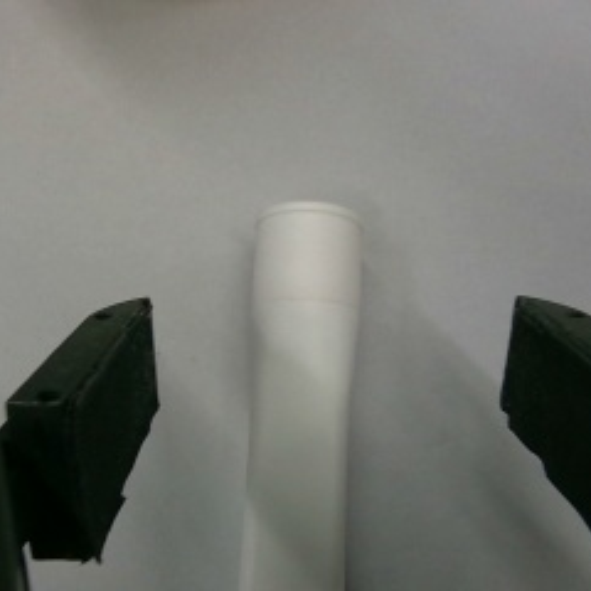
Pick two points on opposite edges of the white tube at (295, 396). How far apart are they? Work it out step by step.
Real size ≈ 2.0 cm
Edges: (253, 395), (344, 399)
Size in pixels = √((344 − 253)² + (399 − 395)²) = 91 px
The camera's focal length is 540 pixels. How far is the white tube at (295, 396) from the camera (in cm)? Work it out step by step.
Depth = focal length × real size / size in pixels = 540 × 2.0 / 91 = 11.9 cm
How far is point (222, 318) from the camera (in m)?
0.131
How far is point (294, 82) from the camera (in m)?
0.148
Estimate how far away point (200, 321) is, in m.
0.131
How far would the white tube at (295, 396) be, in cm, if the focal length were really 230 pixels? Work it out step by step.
Depth = focal length × real size / size in pixels = 230 × 2.0 / 91 = 5.1 cm
